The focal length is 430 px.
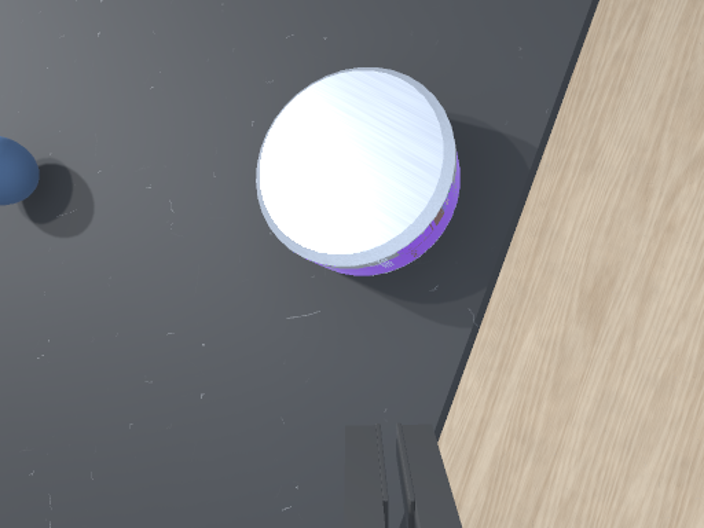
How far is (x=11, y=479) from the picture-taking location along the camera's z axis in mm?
242

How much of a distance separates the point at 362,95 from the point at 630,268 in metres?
0.971

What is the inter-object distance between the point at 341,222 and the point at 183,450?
140 millimetres

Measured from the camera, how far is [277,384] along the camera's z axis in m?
0.203

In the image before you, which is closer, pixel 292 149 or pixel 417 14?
pixel 292 149

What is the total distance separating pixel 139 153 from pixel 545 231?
0.941m

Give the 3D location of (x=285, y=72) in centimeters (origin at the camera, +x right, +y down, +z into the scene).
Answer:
(-3.6, -10.2, 23.1)

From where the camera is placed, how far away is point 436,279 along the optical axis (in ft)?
0.620

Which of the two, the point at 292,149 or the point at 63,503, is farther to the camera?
the point at 63,503

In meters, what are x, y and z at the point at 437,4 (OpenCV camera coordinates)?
(0.042, -0.126, 0.211)

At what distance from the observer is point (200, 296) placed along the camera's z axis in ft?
0.736

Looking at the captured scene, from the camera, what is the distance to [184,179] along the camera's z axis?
0.240 m

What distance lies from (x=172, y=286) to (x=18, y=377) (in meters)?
0.115

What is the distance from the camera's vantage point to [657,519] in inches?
33.51

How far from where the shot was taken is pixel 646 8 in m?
1.015

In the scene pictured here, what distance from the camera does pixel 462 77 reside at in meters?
0.201

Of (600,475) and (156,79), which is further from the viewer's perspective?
(600,475)

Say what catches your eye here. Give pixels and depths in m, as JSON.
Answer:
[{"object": "can", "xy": [359, 172], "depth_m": 0.170}]
